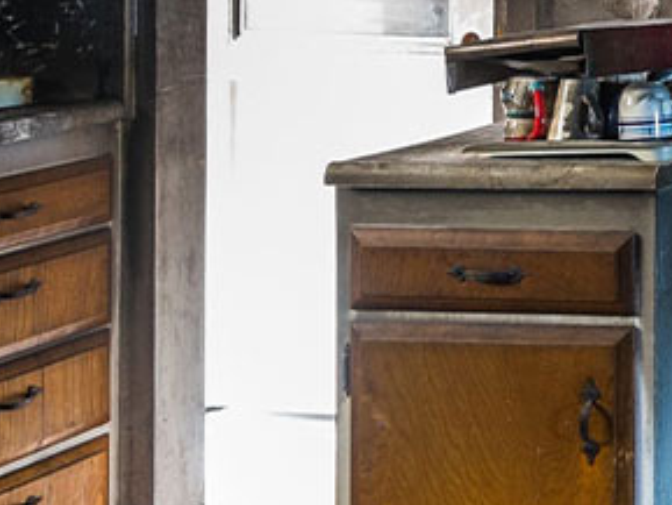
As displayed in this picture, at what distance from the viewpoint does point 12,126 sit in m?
3.93

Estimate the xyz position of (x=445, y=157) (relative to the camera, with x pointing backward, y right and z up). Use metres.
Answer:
(-3.28, 0.16, 0.14)

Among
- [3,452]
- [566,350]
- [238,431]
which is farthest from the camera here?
[238,431]

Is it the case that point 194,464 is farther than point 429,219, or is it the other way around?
point 194,464

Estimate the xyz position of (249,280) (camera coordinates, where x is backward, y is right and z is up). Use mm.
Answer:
(-5831, -219, -71)

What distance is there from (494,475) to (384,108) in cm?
244

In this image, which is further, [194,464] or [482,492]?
[194,464]

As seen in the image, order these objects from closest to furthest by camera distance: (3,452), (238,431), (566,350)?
(566,350), (3,452), (238,431)

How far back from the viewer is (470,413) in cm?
320

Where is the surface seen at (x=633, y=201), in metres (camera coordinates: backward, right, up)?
(-3.16, 0.42, 0.07)

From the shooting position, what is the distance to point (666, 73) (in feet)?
11.5

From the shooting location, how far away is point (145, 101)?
4356 mm

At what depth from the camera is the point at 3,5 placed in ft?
14.3

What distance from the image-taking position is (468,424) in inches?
126

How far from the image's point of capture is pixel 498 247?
3192 millimetres

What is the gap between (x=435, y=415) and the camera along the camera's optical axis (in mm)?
3214

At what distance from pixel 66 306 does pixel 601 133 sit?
1.24 meters

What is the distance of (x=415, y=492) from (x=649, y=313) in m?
0.42

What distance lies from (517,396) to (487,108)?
7.96 ft

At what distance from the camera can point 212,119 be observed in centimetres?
576

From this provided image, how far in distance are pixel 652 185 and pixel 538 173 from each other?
0.16 metres

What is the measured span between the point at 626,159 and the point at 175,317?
1.48m

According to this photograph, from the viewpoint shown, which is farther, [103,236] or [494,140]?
[103,236]
